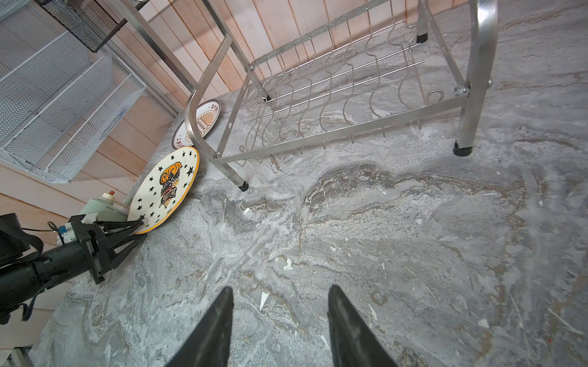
- Who's closer to the camera, the spot at [170, 312] or the spot at [406, 20]?
= spot at [170, 312]
- Which is nearer to the camera, would you say: the spot at [407, 261] or the spot at [190, 324]?
= spot at [407, 261]
- What is the depth value of the spot at [349, 106]? Measure in centimetres. Round it.
= 35
